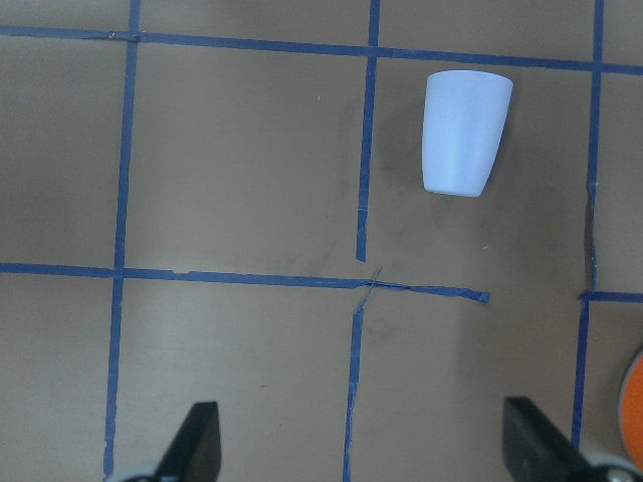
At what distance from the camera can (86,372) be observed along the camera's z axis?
1.562 ft

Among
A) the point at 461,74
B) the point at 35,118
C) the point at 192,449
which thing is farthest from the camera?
the point at 35,118

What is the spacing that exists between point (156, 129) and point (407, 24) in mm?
279

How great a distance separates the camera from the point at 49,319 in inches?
18.66

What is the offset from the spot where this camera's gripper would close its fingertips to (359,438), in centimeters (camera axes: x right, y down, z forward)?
(2.5, 14.7, 32.5)

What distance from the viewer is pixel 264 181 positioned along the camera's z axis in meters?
0.478

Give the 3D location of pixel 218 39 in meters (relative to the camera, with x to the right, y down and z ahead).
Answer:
(-0.107, -0.205, 0.475)

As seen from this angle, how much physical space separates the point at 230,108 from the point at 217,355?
253 millimetres

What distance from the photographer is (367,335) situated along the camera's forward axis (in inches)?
19.05

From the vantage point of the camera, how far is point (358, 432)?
485mm

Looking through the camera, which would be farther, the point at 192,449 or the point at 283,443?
the point at 283,443

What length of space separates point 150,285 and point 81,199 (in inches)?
4.37

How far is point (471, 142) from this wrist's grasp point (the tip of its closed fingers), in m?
0.323

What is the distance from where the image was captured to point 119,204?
47.4 cm

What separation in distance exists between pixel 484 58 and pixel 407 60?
3.19 inches

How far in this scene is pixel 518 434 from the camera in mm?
134

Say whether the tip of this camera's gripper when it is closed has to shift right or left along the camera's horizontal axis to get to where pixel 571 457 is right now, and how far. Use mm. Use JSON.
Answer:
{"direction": "right", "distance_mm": 47}

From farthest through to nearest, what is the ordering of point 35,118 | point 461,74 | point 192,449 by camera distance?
point 35,118, point 461,74, point 192,449

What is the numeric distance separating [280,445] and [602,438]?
34.0 centimetres

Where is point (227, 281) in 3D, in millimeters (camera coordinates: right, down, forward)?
(-98, 42, 479)

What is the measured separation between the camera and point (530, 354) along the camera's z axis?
0.489 meters

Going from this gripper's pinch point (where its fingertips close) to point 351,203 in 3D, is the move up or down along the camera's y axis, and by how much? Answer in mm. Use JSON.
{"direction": "up", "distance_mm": 97}

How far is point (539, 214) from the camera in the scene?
488 mm

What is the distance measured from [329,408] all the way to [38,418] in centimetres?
29.8

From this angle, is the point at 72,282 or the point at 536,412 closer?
the point at 536,412

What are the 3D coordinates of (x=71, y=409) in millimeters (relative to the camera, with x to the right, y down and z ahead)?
(-258, 172, 477)

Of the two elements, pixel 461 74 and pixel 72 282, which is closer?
pixel 461 74
